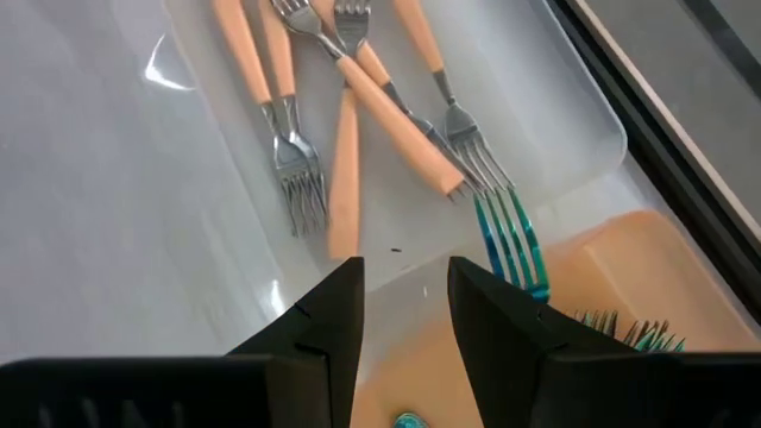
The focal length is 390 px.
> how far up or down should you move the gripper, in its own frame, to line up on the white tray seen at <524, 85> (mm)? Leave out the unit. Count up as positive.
45
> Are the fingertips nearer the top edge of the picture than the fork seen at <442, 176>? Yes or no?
No.
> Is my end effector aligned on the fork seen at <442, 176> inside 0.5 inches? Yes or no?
No.
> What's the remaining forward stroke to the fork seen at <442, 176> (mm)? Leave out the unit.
135
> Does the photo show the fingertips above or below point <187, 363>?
Above.
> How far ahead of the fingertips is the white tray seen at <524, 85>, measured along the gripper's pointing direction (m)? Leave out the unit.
0.174
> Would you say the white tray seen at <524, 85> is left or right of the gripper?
right
